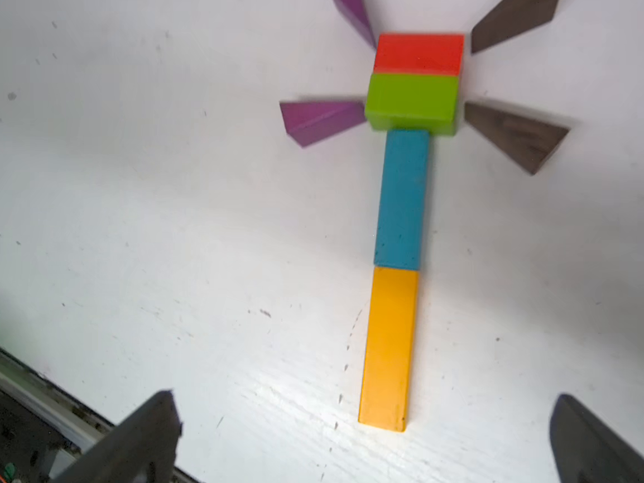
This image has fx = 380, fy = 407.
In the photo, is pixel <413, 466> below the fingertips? Yes.
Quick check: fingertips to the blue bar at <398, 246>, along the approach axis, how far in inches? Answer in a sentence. It's 6 inches.
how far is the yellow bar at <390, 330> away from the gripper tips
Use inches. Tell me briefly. My estimate: 6 inches.
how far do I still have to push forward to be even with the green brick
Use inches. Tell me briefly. 8 inches.
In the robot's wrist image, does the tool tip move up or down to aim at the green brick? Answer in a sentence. Camera frame says up.
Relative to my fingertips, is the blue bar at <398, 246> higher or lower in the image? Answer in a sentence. The blue bar at <398, 246> is higher in the image.
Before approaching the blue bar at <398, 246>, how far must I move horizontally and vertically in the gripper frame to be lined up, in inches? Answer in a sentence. Shift 1 inch to the right and 2 inches down.
